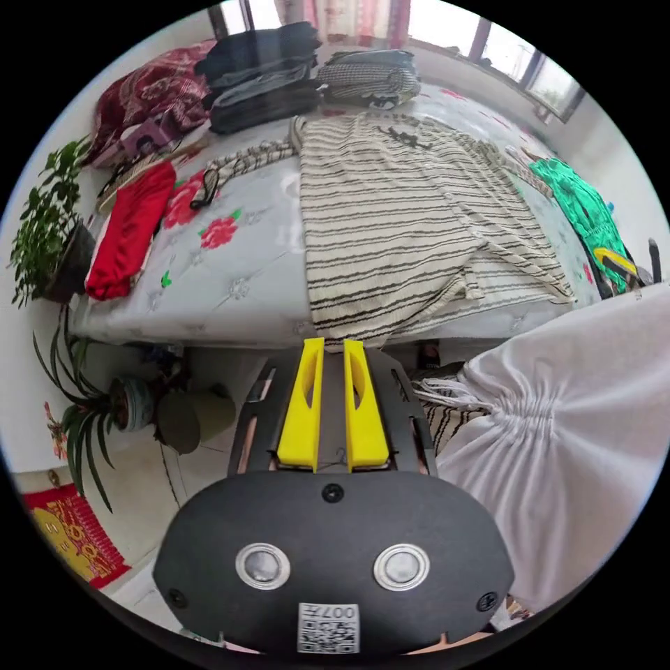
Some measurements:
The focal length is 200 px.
### In this picture, how far from the camera is the surface at 472,310?
1: 49 centimetres 2: 31 centimetres
2

### Can you estimate how far the surface at 188,375 is from the surface at 285,169?
1: 239 centimetres 2: 155 centimetres
2

### whats closer to the camera the surface at 188,375 or the surface at 285,169
1: the surface at 188,375 2: the surface at 285,169
2

### For this image, determine the depth of the surface at 260,406.
1: 4 centimetres 2: 2 centimetres 3: 8 centimetres
3

### What is the depth value of the surface at 319,230?
1: 31 centimetres 2: 66 centimetres 3: 138 centimetres 4: 289 centimetres
1

### Estimate the camera's range to the surface at 235,324.
1: 61 centimetres 2: 31 centimetres 3: 16 centimetres
2

